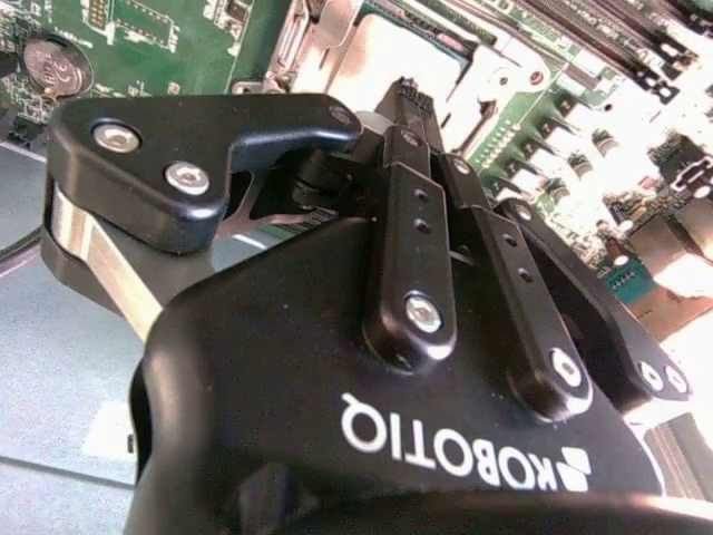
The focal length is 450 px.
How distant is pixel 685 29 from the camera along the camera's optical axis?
14.2 cm

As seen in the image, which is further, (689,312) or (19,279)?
(689,312)

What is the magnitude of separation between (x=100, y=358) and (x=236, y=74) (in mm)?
111

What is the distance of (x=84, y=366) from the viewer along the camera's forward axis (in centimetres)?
14.1

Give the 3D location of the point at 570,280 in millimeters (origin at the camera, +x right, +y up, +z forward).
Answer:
(48, -3, 99)

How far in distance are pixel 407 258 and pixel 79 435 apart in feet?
0.38

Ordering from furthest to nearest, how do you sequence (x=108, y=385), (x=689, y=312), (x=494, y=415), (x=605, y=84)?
1. (x=689, y=312)
2. (x=605, y=84)
3. (x=108, y=385)
4. (x=494, y=415)

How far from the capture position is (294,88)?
16.0 centimetres

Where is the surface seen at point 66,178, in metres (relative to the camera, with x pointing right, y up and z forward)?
(-0.045, 0.014, 0.068)

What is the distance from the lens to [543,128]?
0.17 meters

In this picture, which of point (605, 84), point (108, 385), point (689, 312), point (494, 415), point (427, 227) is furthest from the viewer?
point (689, 312)

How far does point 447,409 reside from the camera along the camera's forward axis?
0.06m

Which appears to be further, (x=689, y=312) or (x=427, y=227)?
(x=689, y=312)

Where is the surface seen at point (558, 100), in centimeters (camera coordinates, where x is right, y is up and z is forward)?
(7.6, 6.2, 16.6)

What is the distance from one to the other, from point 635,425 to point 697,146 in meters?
0.14

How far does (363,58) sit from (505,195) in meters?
0.08

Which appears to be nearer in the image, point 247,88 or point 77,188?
point 77,188

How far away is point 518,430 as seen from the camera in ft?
0.21

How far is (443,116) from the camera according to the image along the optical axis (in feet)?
0.54

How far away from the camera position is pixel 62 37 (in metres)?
0.16

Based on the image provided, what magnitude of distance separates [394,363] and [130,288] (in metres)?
0.04

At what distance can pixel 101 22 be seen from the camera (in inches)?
6.10
